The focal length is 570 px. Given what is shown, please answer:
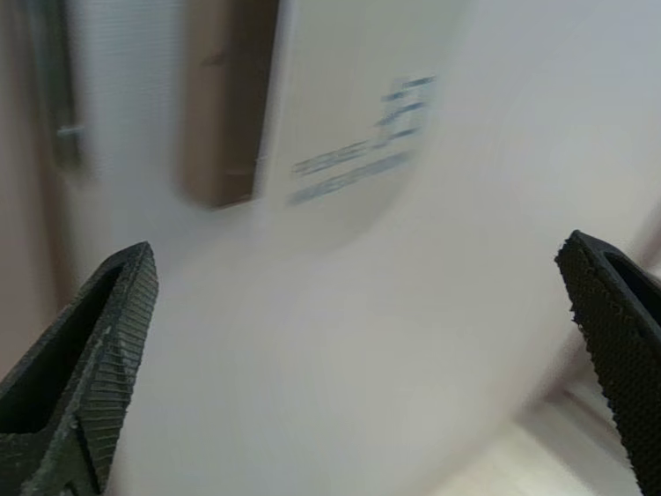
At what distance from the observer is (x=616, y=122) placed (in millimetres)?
590

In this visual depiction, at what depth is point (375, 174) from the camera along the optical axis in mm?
339

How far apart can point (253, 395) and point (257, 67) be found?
0.243 m

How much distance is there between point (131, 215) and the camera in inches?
9.08

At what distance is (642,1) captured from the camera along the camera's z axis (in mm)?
457

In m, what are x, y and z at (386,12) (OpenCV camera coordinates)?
(0.025, -0.105, 0.264)

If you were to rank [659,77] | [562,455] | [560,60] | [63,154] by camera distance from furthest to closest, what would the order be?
[562,455] > [659,77] > [560,60] > [63,154]

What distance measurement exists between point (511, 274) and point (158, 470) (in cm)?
44.0

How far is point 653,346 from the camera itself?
0.092m

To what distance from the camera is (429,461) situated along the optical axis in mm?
936

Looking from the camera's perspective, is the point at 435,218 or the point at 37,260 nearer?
the point at 37,260

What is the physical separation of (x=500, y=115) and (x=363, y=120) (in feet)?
0.488

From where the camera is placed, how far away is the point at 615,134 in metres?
0.605

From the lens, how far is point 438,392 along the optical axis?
0.727 meters

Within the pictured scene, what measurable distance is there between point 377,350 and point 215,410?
17.9 centimetres

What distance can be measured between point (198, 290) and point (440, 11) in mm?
183

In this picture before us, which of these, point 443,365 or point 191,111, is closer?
point 191,111

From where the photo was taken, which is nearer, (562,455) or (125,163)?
(125,163)

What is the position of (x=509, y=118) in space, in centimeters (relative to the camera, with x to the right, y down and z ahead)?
(12.6, -9.1, 41.7)

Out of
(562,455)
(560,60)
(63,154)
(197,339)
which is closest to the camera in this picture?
(63,154)

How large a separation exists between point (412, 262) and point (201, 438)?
20.2cm

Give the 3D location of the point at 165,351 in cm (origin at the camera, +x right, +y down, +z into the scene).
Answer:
(-8.7, 5.5, 29.6)

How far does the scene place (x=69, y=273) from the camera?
0.231 m
